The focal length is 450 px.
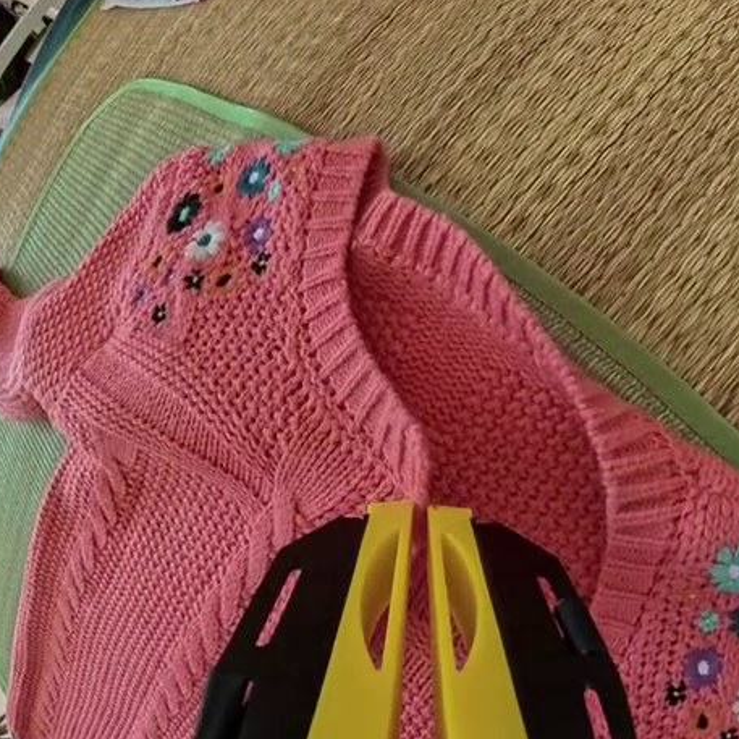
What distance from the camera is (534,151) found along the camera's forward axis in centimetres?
20.8

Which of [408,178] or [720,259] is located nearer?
[720,259]

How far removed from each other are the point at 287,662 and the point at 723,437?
0.18 meters

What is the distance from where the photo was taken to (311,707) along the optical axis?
0.188 feet

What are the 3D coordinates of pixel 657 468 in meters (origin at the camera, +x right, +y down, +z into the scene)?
(0.099, 0.028, 0.134)

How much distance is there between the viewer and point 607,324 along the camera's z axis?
0.18 metres

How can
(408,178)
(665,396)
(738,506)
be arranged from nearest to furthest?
(738,506) < (665,396) < (408,178)

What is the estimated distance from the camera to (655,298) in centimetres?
17.4

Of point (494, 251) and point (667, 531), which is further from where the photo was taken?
point (494, 251)

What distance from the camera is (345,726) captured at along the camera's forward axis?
2.12 inches

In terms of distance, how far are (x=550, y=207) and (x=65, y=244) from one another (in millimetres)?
403

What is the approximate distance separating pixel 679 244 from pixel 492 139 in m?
0.10

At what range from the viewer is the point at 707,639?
122 millimetres

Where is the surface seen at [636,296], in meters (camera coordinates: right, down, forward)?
(0.111, -0.038, 0.178)

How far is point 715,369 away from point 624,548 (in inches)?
3.48

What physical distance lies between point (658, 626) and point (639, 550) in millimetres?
36

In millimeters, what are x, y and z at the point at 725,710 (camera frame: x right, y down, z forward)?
(149, 128, 111)

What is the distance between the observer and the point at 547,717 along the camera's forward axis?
0.171ft

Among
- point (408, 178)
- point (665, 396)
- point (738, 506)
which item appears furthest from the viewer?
point (408, 178)

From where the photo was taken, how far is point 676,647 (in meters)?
0.13

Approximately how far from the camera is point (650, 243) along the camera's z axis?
17.9 centimetres

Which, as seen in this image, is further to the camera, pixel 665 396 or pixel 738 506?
pixel 665 396

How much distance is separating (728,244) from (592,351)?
82mm
